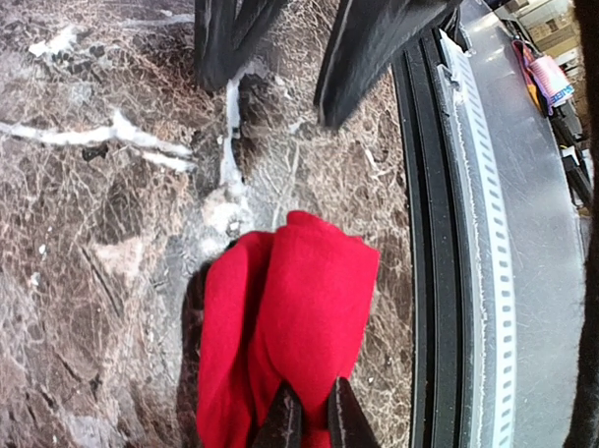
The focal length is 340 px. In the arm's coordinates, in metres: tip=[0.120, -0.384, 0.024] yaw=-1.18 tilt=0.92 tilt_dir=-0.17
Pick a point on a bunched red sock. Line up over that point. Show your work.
Bunched red sock: at (295, 310)
Where the gripper would land: (285, 382)
Error right in the picture ≈ -0.012 m, after correcting for the viewing angle (in raw pixels, the point is right of the landing spot)
Error up in the picture ≈ 0.024 m
Picture right, in the arm's axes = (cos(yaw), sin(yaw)) = (cos(-1.18), sin(-1.18)) = (0.381, -0.925)
Picture up, in the arm's axes = (-sin(yaw), cos(yaw)) = (0.925, 0.381)
Move = error right × picture right + error up × picture up = -0.012 × (0.381, -0.925) + 0.024 × (0.925, 0.381) = (0.018, 0.020) m
Target = tip + move = (0.120, -0.384) + (0.018, 0.020) = (0.138, -0.364) m
Distance to move = √(0.018² + 0.020²) = 0.027 m
Already lined up (within 0.02 m)? 0.027 ≥ 0.02, so no
